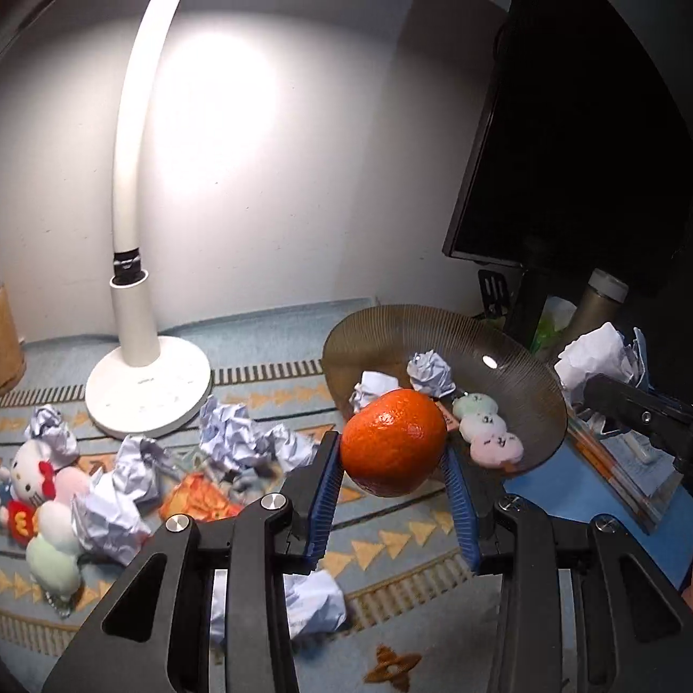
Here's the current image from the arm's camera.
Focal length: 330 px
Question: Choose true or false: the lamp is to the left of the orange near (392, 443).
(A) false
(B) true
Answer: (B) true

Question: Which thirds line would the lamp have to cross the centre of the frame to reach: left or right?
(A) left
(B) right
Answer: (B) right

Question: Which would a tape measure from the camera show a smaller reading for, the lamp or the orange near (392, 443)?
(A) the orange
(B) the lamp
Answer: (A) the orange

